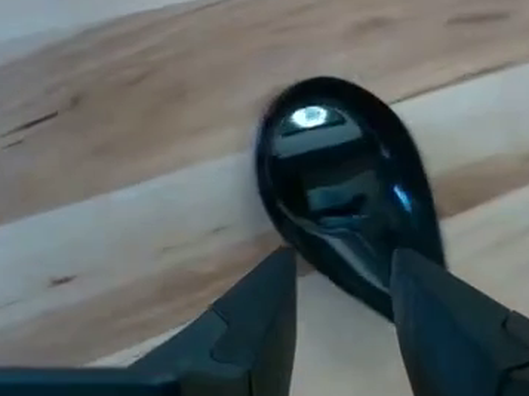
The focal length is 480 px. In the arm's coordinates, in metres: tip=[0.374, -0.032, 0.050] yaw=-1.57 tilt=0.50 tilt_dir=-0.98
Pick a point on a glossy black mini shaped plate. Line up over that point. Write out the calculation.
Glossy black mini shaped plate: pixel (345, 195)
Spot straight below the gripper: (283, 240)
Offset right in the image: about 0.016 m
Offset up in the image: about 0.014 m
Image right, in the arm's axes = (cos(yaw), sin(yaw)) = (cos(-1.57), sin(-1.57)) = (0.001, -1.000)
Image up, in the arm's axes = (-sin(yaw), cos(yaw)) = (1.000, 0.001)
Move = offset right * image right + offset up * image up = 0.016 * (0.001, -1.000) + 0.014 * (1.000, 0.001) = (0.014, -0.016) m
New position = tip + move = (0.374, -0.032) + (0.014, -0.016) = (0.388, -0.048) m
Distance to move = sqrt(0.014^2 + (-0.016)^2) = 0.021 m
Lined up before moving (within 0.02 m)? 0.021 >= 0.02, so no
